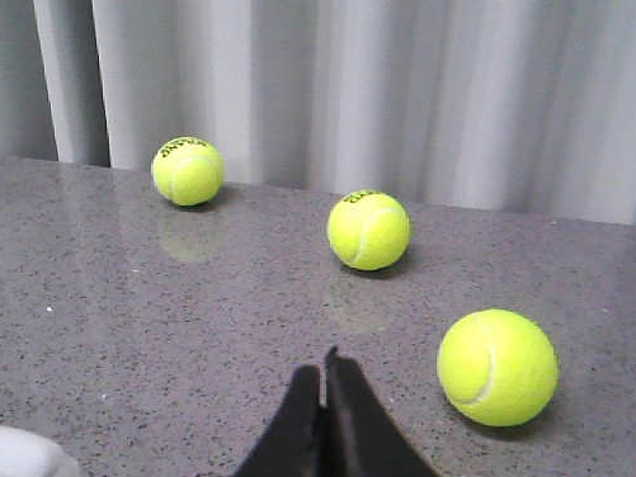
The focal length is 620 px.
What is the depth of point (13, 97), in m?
0.714
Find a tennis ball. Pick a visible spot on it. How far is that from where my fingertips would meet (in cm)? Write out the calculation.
Where the fingertips would meet: at (331, 409), depth ≈ 11.7 cm
Tennis ball: at (499, 369), depth ≈ 34.4 cm
Forward = object depth - fingertip depth = 34.4 - 11.7 = 22.7 cm
Right of the fingertips ≈ 9.8 cm
Down from the fingertips ≈ 4.0 cm
Straight-line distance = √(forward² + right² + down²) = √(22.7² + 9.8² + 4.0²) = 25.0 cm
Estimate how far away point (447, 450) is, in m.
0.354
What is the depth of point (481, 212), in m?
0.639
